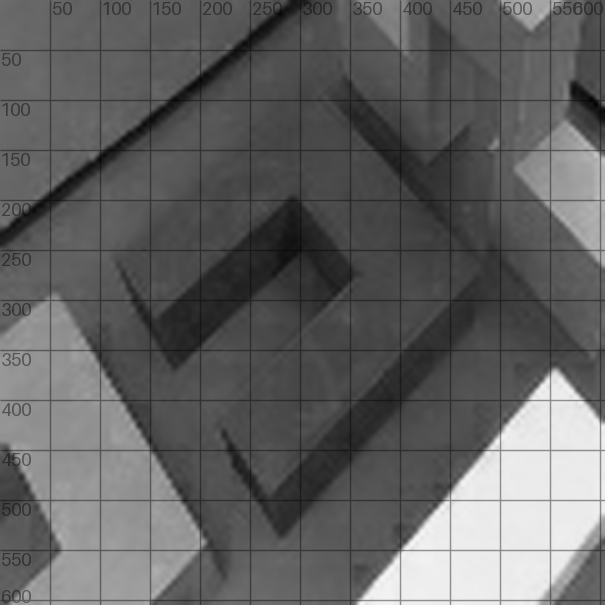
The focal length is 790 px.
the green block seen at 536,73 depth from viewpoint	26.6 cm
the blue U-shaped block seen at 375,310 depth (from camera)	29.1 cm
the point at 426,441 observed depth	30.1 cm
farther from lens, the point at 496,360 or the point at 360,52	the point at 360,52
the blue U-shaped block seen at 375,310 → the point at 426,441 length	4.4 cm
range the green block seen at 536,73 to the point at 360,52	11.2 cm
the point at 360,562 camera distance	28.6 cm
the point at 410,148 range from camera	36.2 cm
